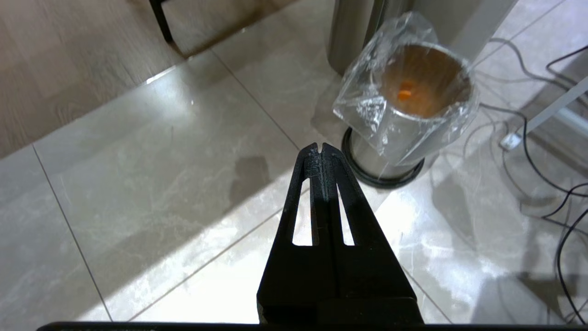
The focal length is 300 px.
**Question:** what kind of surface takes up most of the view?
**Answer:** a shiny tiled floor

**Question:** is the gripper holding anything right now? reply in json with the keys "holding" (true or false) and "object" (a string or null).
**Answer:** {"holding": false, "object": null}

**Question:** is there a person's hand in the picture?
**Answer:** no, there isn't

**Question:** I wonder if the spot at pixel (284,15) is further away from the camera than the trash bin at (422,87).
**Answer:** yes

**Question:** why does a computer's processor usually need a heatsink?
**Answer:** it draws heat away from the chip so it doesn't overheat and slow down or shut off.

